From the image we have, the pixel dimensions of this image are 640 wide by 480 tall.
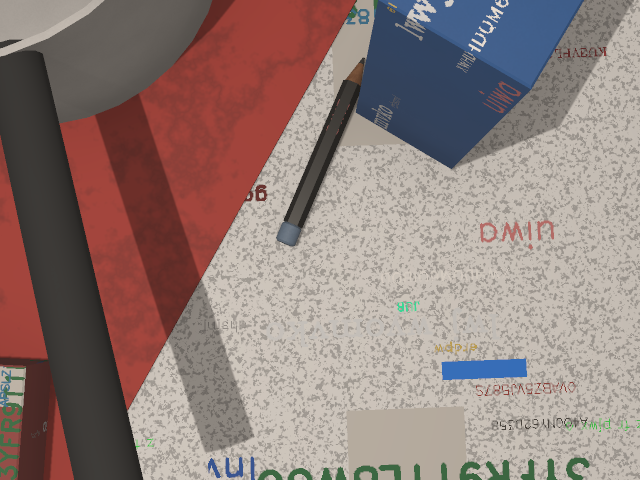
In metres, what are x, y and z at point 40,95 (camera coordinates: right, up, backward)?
(-0.104, 0.054, -0.307)

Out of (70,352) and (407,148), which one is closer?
(70,352)

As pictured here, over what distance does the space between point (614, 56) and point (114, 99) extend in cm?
25.7

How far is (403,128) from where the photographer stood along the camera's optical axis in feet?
1.310

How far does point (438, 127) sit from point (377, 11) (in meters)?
0.098

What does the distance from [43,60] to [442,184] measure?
0.203 metres

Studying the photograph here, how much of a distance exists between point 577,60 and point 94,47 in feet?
0.797

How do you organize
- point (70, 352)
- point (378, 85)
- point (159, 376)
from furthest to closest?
point (159, 376) > point (378, 85) > point (70, 352)

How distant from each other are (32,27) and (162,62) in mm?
73

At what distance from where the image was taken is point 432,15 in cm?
26.5

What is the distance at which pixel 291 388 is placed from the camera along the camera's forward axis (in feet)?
1.356

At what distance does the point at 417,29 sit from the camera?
0.271 metres

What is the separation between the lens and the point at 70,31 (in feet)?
1.025

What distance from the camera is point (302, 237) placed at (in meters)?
0.419

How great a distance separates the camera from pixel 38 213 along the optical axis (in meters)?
0.290

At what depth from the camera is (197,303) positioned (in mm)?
417

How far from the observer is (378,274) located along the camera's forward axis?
418 mm

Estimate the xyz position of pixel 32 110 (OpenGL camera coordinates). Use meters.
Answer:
(-0.105, 0.047, -0.302)

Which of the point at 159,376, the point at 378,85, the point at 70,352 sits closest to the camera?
the point at 70,352

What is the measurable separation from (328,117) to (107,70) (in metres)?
0.111

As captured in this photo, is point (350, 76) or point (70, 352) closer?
point (70, 352)

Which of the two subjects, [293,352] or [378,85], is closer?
[378,85]

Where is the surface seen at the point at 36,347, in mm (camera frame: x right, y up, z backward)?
(-142, -54, -412)
